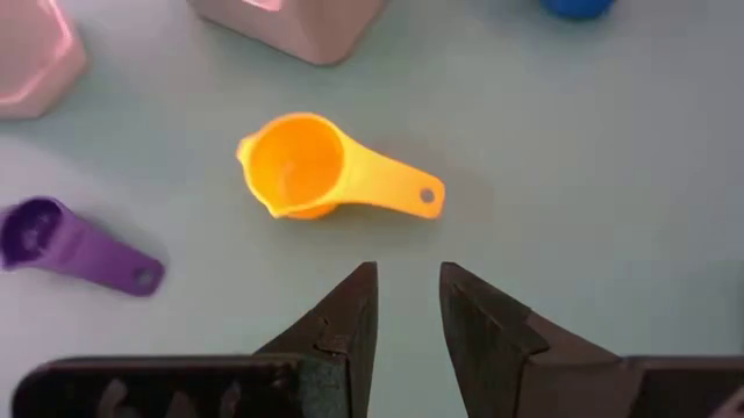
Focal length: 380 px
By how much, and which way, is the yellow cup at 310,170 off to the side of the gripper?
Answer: 2.4 in to the left
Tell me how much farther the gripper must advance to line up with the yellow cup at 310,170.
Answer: 7.3 in
